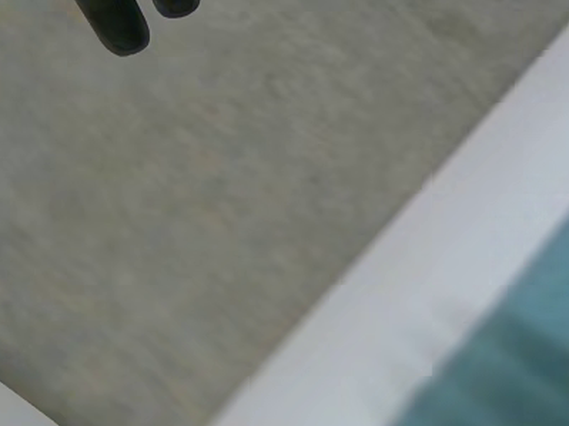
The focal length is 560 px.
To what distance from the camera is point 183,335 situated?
2.017 feet

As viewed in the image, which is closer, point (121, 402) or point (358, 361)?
point (358, 361)

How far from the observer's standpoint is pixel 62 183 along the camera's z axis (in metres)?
0.586

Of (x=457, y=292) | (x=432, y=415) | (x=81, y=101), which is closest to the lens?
(x=432, y=415)

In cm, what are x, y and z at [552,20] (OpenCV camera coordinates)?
(32.1, -23.1, 62.8)

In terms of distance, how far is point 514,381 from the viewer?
319 millimetres

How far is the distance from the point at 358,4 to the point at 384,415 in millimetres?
425

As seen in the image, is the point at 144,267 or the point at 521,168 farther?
the point at 144,267

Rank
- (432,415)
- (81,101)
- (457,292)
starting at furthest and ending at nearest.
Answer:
(81,101), (457,292), (432,415)

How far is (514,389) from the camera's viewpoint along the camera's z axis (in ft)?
1.035

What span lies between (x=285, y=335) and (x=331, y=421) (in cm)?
18.1

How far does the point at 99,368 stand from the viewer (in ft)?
1.994

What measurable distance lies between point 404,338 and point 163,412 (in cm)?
30.3

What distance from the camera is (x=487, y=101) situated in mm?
629

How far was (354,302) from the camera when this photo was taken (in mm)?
568

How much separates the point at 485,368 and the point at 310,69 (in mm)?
375

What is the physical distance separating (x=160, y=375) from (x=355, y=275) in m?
0.232

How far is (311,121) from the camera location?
0.608 metres

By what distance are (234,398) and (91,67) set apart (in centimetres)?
37.9

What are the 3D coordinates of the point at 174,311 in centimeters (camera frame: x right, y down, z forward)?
(-11.4, 10.3, 61.1)

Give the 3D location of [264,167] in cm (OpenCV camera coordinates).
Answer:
(-2.0, -5.0, 60.7)

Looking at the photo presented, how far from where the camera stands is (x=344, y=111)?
611 mm

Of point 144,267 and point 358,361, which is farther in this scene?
point 144,267
